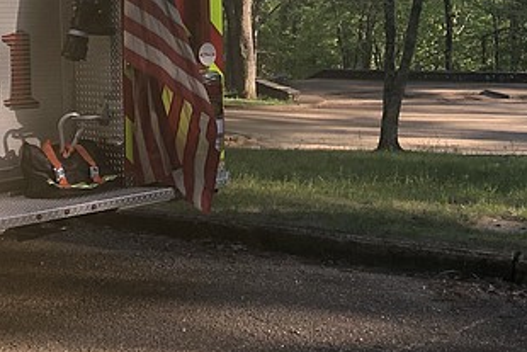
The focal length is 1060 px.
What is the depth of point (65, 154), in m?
6.355
